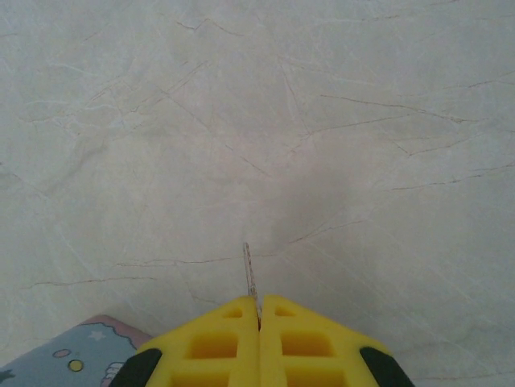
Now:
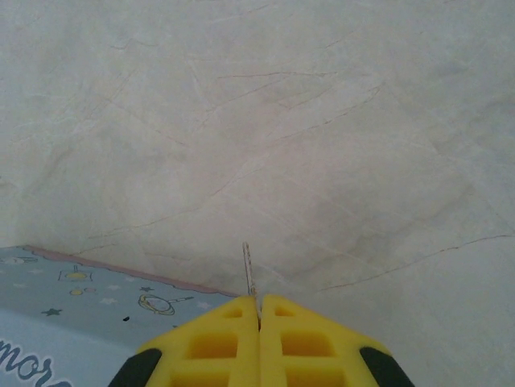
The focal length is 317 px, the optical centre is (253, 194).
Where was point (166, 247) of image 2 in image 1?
[222, 295]
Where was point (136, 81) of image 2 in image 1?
[207, 77]
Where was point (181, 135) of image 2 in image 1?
[260, 159]
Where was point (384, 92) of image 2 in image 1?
out of view
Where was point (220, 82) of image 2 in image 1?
[322, 102]
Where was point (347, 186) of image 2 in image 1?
[467, 263]
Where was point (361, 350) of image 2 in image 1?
on the gripper
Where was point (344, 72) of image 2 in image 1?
[488, 124]
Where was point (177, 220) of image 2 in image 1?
[241, 264]
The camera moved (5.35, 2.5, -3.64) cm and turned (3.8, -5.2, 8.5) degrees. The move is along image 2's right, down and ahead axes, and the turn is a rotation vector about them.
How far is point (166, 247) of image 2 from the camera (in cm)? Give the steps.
In image 1: (222, 295)
Lens distortion: small
With the camera's turn undone = (222, 295) rotated by (-3.8, 5.2, -8.5) degrees = (268, 320)
Shift in x = 268 - 166 = 102 px
Pixels from centre = 268 - 253 = 15 px
Depth = (focal length * move right - pixels from centre * move ahead) / shift = (317 * 5.35 - 15 * (-3.64)) / 102 = (1695.95 - (-54.6)) / 102 = 1750.55 / 102 = 17.2 cm
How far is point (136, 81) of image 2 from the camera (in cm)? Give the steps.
In image 1: (207, 77)
Lens distortion: small
With the camera's turn undone = (207, 77) rotated by (-3.8, 5.2, -8.5) degrees = (222, 107)
Shift in x = 222 - 136 = 86 px
Pixels from centre = 222 - 253 = -31 px
Depth = (focal length * move right - pixels from centre * move ahead) / shift = (317 * 5.35 - (-31) * (-3.64)) / 86 = (1695.95 - 112.84) / 86 = 1583.11 / 86 = 18.4 cm
